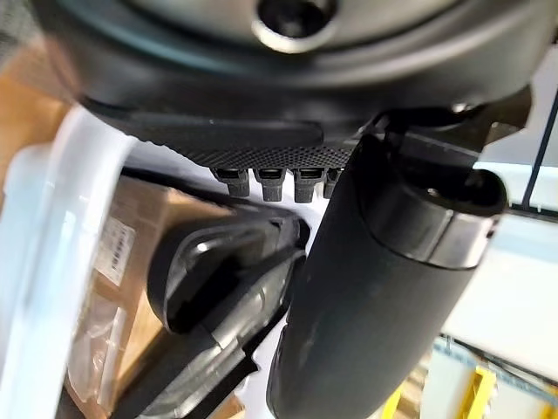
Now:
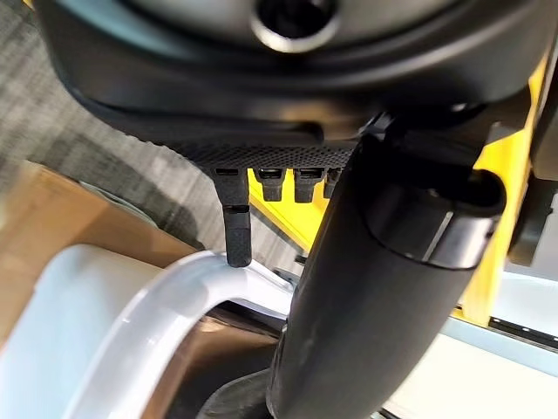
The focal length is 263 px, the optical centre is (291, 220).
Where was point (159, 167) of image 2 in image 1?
hidden
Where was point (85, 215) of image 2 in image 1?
[24, 119]
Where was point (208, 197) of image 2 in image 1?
hidden
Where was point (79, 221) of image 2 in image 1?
[20, 126]
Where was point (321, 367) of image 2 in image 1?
on the gripper
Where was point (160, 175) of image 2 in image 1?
hidden
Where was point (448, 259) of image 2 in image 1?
on the gripper
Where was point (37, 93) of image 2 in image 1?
out of view
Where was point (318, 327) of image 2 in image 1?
on the gripper
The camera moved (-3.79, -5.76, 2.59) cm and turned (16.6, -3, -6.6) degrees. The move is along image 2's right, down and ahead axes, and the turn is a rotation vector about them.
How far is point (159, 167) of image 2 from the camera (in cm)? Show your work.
Match in image 1: hidden, so can't triangulate
Depth by eye ~ 58.6 cm
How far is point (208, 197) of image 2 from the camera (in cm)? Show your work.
Match in image 1: hidden, so can't triangulate
Depth by eye ~ 69.9 cm
